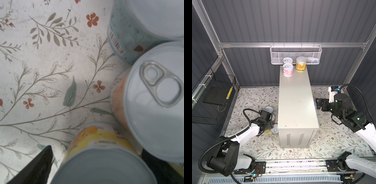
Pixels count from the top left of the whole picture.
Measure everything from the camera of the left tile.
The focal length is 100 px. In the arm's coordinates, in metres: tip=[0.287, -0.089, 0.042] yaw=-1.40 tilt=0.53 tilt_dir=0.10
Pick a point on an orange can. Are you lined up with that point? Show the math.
Orange can: at (176, 102)
Going straight down, the gripper lands at: (95, 138)
Gap right in the picture: about 0.053 m
Gap up in the picture: about 0.043 m
Picture right, in the arm's axes = (cos(yaw), sin(yaw)) = (cos(-1.40), sin(-1.40)) = (0.170, -0.985)
Picture up, in the arm's axes = (-sin(yaw), cos(yaw)) = (0.985, 0.170)
Move = gap right * picture right + gap up * picture up = 0.053 * (0.170, -0.985) + 0.043 * (0.985, 0.170) = (0.051, -0.045) m
Target = tip + move = (0.287, -0.089) + (0.051, -0.045) = (0.338, -0.134) m
Length of the move = sqrt(0.051^2 + (-0.045)^2) = 0.068 m
Lined up (within 0.02 m)? 0.068 >= 0.02, so no
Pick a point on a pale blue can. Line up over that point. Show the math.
Pale blue can: at (129, 36)
Going straight down, the gripper lands at: (95, 138)
Gap right in the picture: about 0.027 m
Gap up in the picture: about 0.095 m
Picture right, in the arm's axes = (cos(yaw), sin(yaw)) = (cos(-1.40), sin(-1.40)) = (0.170, -0.985)
Picture up, in the arm's axes = (-sin(yaw), cos(yaw)) = (0.985, 0.170)
Move = gap right * picture right + gap up * picture up = 0.027 * (0.170, -0.985) + 0.095 * (0.985, 0.170) = (0.098, -0.010) m
Target = tip + move = (0.287, -0.089) + (0.098, -0.010) = (0.385, -0.099) m
Length of the move = sqrt(0.098^2 + (-0.010)^2) = 0.099 m
Lined up already (within 0.02 m)? 0.099 >= 0.02, so no
